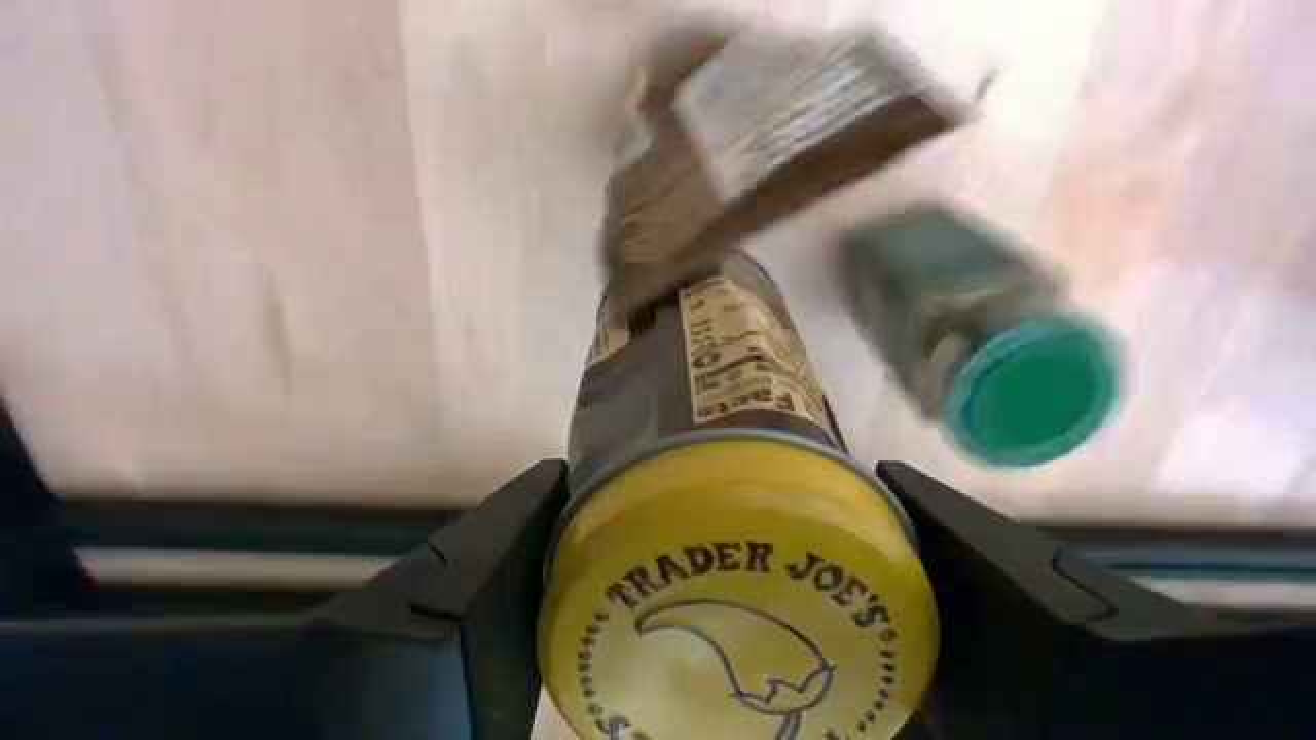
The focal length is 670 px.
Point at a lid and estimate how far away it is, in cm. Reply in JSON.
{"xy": [737, 619], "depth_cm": 7.3}
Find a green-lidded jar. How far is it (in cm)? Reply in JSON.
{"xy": [1002, 362], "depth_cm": 16.3}
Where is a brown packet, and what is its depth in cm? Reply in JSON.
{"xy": [774, 114], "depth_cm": 15.0}
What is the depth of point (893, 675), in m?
0.08
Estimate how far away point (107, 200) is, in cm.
24.4
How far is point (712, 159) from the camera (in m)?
0.15
